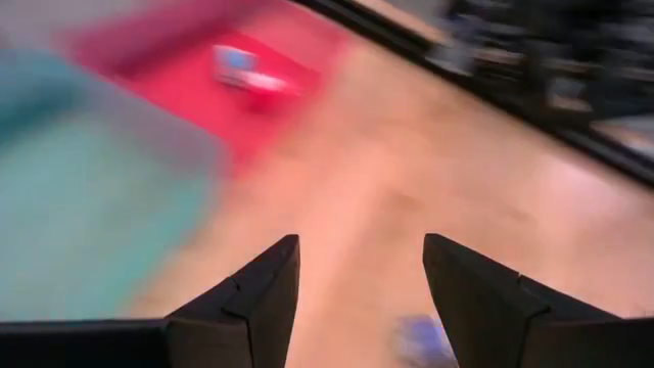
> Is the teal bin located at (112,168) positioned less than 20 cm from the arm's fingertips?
no
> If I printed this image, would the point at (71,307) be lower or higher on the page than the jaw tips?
lower
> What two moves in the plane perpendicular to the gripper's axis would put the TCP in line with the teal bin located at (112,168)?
left by 20.7 cm, down by 2.9 cm
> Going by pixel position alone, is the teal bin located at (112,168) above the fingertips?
yes
